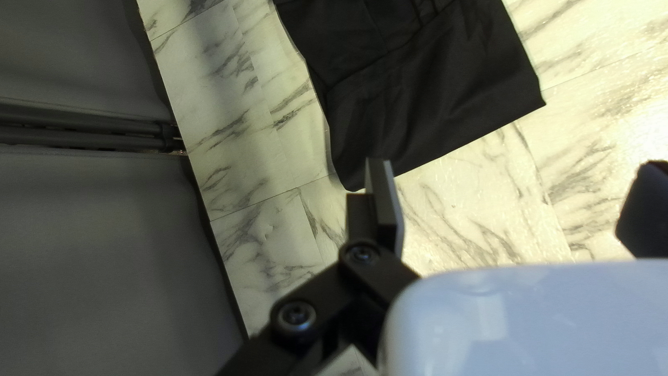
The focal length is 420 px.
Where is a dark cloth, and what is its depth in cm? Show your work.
Position in the image: (423, 74)
Edge pixels: (310, 73), (501, 1)
Span in the image = √((501 − 310)² + (73 − 1)²) = 204 px
Real span ≈ 25.9 cm
Depth = focal length × real span ÷ span in the image = 420 × 25.9 ÷ 204 = 53.3 cm
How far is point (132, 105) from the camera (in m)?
0.62
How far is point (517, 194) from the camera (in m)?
0.52
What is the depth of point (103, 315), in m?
0.45
